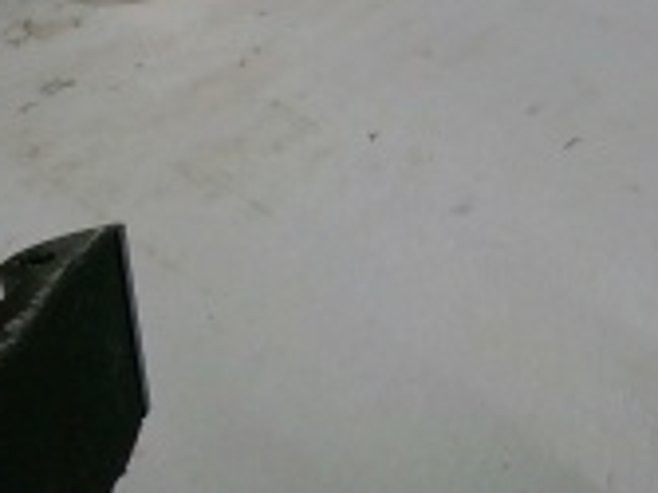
Operator: Need depth of the spot at pixel <470, 274> from the camera. No need to be exact. Answer in a sentence.
Robot: The spot at pixel <470, 274> sits 160 millimetres from the camera.
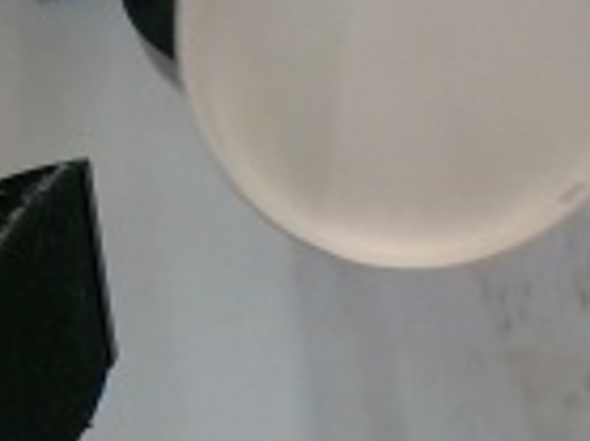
Operator: Need depth of the spot at pixel <70, 31> from the camera. No need to be exact. Answer in a sentence.
Robot: The spot at pixel <70, 31> sits 341 millimetres from the camera.
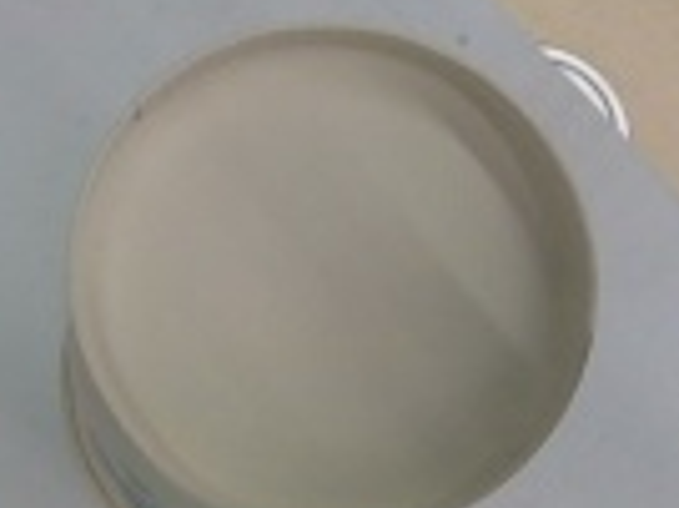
Operator: Need depth of the spot at pixel <248, 259> from the camera. No need to be exact. Answer in a sentence.
Robot: The spot at pixel <248, 259> sits 109 millimetres from the camera.
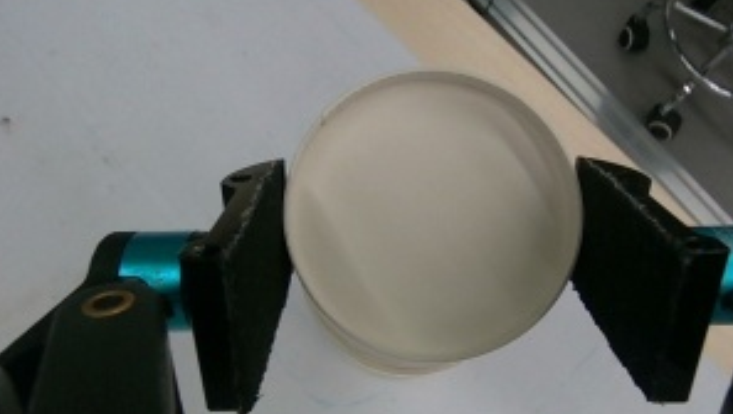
Operator: Need depth of the spot at pixel <613, 380> from the camera. No need to be exact. Answer in a sentence.
Robot: The spot at pixel <613, 380> sits 313 millimetres from the camera.
